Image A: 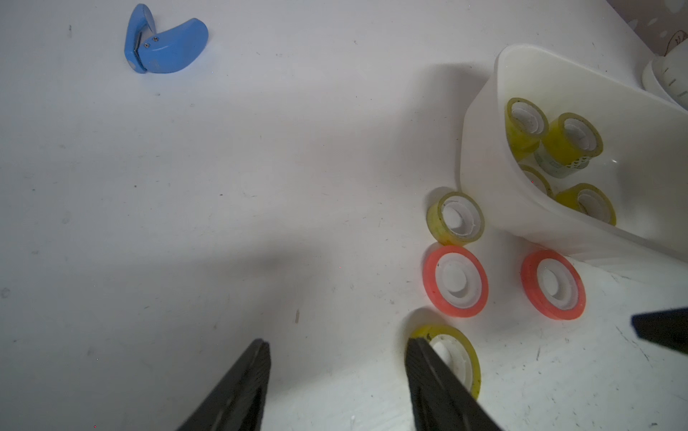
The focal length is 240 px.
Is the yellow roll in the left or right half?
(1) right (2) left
(1)
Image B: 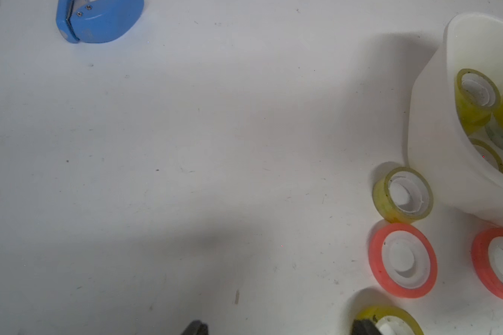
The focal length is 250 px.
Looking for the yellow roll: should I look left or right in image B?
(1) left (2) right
(2)
